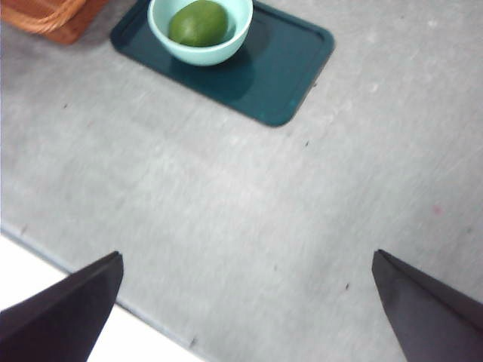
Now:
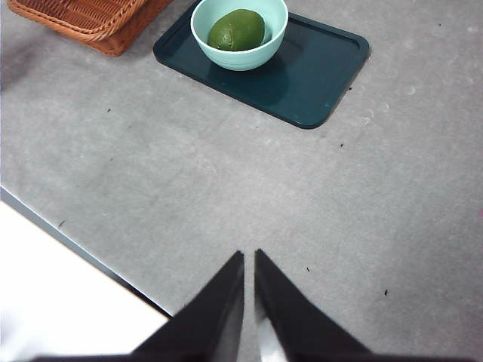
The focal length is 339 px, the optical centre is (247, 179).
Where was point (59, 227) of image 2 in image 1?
[22, 234]
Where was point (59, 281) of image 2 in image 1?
[26, 291]
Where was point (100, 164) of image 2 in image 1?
[60, 165]
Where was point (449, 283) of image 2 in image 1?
hidden
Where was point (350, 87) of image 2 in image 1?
[315, 84]
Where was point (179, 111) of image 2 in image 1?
[142, 108]
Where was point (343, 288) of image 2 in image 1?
[308, 285]
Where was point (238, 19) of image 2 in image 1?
[200, 12]
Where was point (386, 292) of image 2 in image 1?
[347, 287]
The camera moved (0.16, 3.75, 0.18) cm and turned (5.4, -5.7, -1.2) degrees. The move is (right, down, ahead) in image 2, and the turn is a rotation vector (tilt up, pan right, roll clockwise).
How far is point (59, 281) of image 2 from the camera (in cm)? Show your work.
Match in image 1: (26, 291)
Lens distortion: small
With the camera's turn undone = (26, 291) rotated by (-5.4, 5.7, 1.2) degrees = (62, 316)
Parallax in y = 316 - 281 = 35 px
Pixels from centre = 316 - 179 = 137 px
Depth = (focal length * move down - pixels from centre * move ahead) / parallax = (339 * 3.75 - 137 * 0.18) / 35 = (1271.25 - 24.66) / 35 = 1246.59 / 35 = 35.6 cm
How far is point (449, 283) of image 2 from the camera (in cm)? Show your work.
Match in image 1: hidden, so can't triangulate
Depth ≈ 32.2 cm
